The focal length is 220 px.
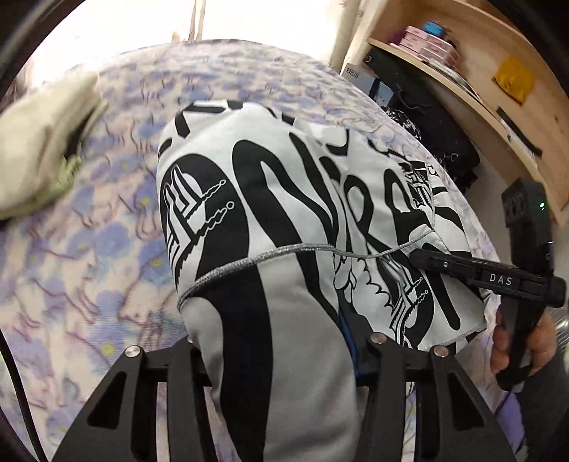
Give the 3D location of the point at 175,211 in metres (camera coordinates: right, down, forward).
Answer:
(-0.052, -0.015, 0.097)

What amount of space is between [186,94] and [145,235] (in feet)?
0.948

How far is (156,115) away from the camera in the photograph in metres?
0.255

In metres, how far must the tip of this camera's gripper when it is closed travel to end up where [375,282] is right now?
0.077

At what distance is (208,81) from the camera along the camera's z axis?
0.341 metres

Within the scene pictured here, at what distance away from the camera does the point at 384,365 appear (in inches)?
2.35

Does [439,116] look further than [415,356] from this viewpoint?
Yes

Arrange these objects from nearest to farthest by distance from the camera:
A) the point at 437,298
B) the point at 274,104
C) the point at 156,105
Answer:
the point at 437,298 → the point at 156,105 → the point at 274,104

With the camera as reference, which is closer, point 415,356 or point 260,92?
point 415,356

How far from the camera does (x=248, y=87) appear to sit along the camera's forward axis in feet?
1.192

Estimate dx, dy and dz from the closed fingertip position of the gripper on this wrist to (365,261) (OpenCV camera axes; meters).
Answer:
(0.065, -0.019, 0.033)

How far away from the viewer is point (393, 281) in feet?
0.539

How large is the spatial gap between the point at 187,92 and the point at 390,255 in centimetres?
41.1

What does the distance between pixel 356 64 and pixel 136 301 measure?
1.335 metres

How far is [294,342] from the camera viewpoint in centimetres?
6.7

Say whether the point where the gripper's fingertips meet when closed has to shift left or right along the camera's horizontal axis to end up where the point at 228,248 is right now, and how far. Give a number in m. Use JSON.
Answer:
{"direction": "left", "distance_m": 0.020}

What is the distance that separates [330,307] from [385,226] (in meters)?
0.133

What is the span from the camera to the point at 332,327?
7.5cm

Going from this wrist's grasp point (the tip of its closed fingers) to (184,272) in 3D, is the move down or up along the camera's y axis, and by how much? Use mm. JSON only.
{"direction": "up", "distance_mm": 23}

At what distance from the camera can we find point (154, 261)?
0.555ft

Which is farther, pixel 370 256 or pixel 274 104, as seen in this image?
pixel 274 104

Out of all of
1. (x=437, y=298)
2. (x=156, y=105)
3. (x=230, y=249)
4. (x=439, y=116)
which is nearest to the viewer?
(x=230, y=249)

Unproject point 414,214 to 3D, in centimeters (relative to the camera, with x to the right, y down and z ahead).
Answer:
(13.0, -2.7, 18.9)

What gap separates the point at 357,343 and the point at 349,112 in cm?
50.0

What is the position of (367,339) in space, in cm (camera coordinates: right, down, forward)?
(3.3, 3.9, 7.6)

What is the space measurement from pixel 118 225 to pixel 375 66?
1166 mm

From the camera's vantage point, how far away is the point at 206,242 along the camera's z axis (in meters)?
0.084
